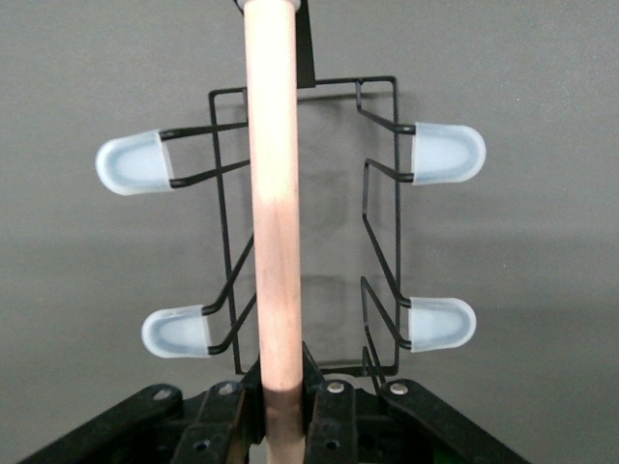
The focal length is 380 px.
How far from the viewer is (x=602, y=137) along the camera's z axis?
0.286m

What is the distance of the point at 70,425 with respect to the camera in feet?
1.210

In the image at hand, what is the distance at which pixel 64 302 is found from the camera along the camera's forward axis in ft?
1.114

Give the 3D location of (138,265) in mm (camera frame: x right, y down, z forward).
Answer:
(-153, 26, 328)

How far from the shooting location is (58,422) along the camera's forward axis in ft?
1.204

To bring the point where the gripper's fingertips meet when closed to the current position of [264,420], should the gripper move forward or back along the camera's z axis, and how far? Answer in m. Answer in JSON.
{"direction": "back", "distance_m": 0.035}

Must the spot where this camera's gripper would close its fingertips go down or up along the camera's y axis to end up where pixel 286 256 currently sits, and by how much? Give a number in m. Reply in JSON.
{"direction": "up", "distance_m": 0.056}

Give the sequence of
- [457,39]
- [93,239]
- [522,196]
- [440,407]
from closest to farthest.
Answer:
[440,407], [457,39], [522,196], [93,239]

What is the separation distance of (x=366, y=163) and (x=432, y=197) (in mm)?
61

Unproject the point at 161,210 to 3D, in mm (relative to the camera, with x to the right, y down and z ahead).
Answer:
(-128, -22, 316)

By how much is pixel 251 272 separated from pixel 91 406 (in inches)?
8.44

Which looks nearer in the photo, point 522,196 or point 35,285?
point 522,196

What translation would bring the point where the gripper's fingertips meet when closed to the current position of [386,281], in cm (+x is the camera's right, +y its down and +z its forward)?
(7.4, -2.3, 15.7)

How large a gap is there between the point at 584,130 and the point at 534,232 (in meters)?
0.085

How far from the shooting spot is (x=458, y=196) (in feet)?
0.990

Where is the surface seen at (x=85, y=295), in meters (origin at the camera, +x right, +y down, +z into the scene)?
(-0.206, 0.054, 0.337)

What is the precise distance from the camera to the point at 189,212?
0.315 m

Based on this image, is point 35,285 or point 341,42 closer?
point 341,42

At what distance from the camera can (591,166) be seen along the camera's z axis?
11.46 inches

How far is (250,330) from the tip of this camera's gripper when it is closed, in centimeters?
17.8

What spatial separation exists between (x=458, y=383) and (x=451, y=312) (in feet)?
0.750

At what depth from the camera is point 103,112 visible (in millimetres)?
302

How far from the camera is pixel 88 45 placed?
292 mm

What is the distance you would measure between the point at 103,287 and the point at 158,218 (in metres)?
0.084

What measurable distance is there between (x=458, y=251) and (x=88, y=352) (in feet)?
1.141

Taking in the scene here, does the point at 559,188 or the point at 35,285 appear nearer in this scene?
the point at 559,188

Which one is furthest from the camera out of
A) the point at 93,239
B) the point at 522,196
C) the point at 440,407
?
the point at 93,239
